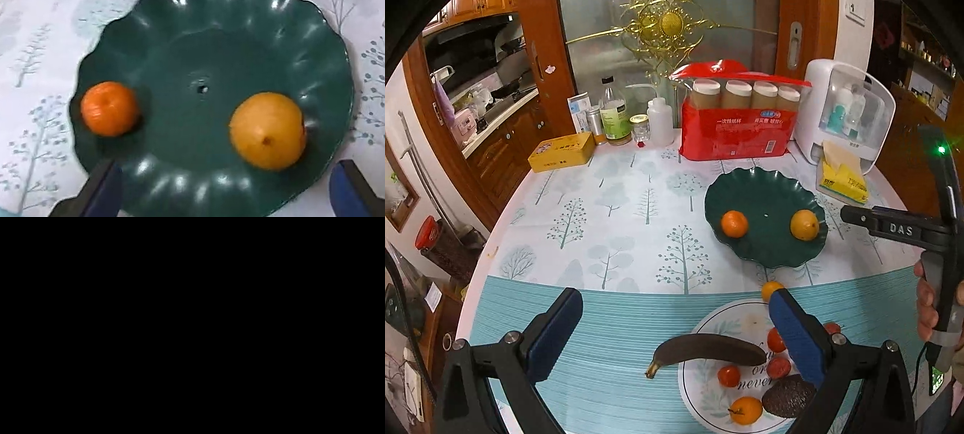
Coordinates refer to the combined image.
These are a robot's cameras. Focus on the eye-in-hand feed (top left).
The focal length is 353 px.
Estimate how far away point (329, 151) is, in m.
0.24
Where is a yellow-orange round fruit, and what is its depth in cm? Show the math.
Position in the image: (268, 130)
Edge pixels: (267, 92), (267, 170)
Span in the image = 170 - 92 = 78 px
Actual span ≈ 5.3 cm
Distance from the camera = focal length · actual span / span in the image = 353 · 5.3 / 78 = 24.0 cm
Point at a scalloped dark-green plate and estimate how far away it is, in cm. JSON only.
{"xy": [211, 176], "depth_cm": 25.8}
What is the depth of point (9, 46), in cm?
39.0
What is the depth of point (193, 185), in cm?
25.4
